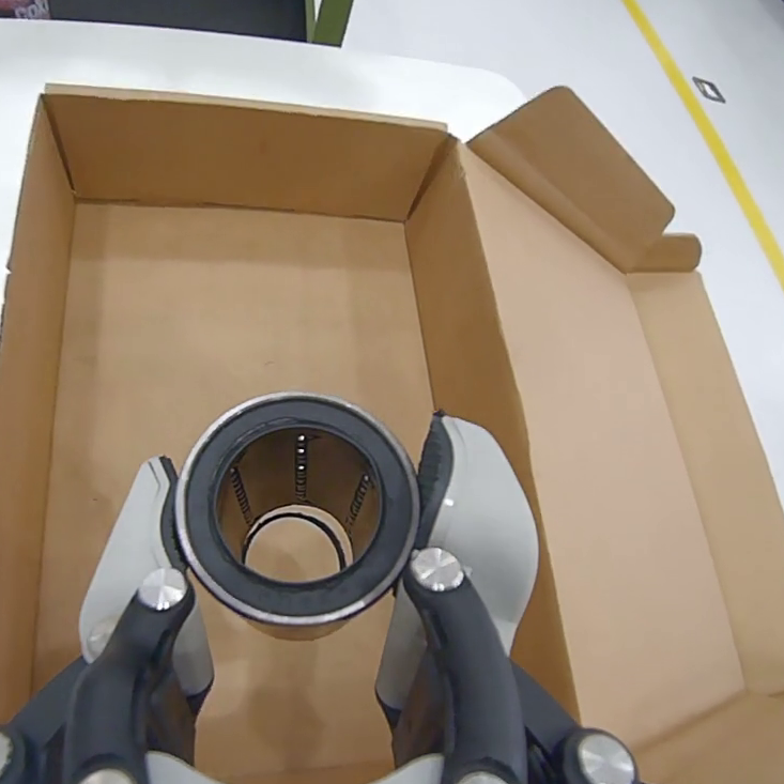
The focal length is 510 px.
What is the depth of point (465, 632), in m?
0.078
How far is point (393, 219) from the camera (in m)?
0.329
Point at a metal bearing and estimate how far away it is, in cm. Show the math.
Location: (292, 598)
Opposite edges: (234, 612), (360, 410)
Size in pixels = sqrt((360 - 234)**2 + (612 - 410)**2) = 238 px
Real size ~ 5.1 cm
Depth = focal length * real size / size in pixels = 510 * 5.1 / 238 = 10.9 cm
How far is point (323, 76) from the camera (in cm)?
36.9
